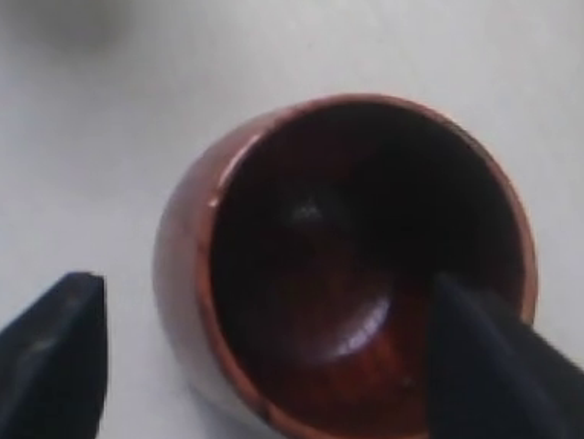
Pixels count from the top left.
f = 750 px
sideways move to the brown wooden cup located at 311,230:
Right by 11 mm
jaw tips to the brown wooden cup located at 311,230 forward along the tool axis:
74 mm
